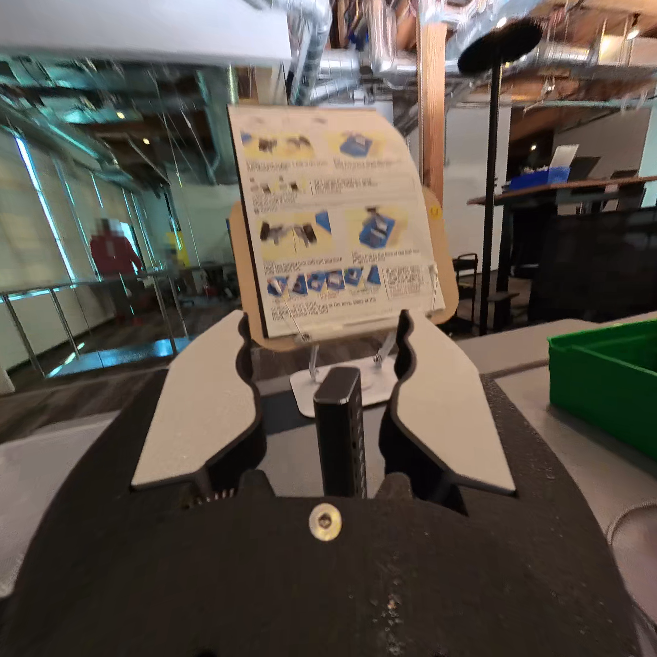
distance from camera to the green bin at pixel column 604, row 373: 327 millimetres
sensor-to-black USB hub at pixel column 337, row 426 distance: 179 millimetres
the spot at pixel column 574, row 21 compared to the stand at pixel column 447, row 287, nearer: the stand at pixel column 447, row 287
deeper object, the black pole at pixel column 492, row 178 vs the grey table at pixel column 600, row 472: the black pole
